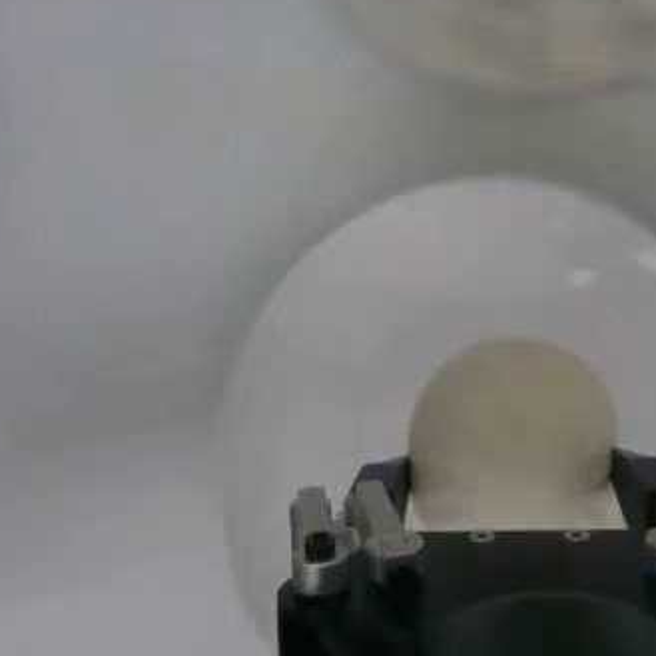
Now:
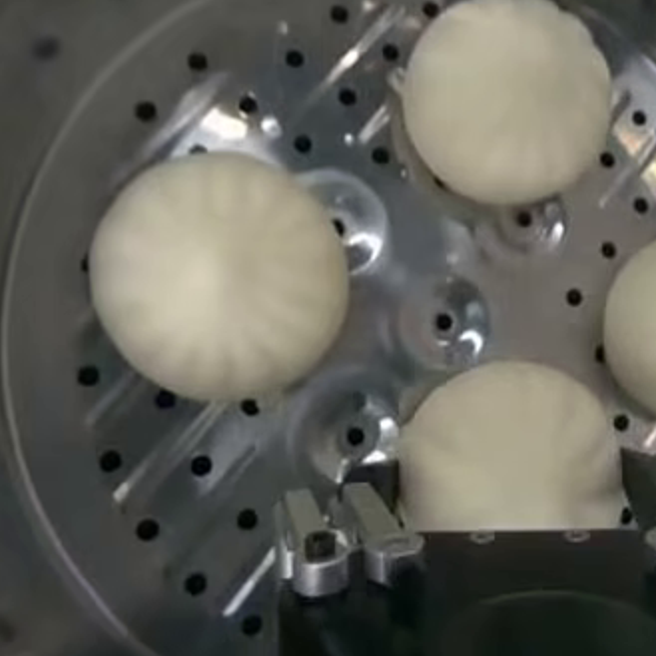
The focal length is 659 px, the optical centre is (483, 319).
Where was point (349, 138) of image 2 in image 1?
out of view
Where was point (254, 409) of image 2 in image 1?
out of view
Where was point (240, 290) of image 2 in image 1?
out of view
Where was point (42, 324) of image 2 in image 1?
out of view
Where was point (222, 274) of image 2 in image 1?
out of view
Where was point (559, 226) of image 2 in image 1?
out of view
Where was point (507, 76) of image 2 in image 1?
out of view
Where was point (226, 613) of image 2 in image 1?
out of view
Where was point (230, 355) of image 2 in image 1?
out of view
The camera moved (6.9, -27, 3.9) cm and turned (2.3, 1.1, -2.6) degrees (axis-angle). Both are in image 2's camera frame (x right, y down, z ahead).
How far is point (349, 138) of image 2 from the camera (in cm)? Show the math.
In image 1: out of view, so can't triangulate
Depth by eye ≈ 24.1 cm
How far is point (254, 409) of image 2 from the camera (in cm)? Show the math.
In image 1: out of view, so can't triangulate
Depth by eye ≈ 22.5 cm
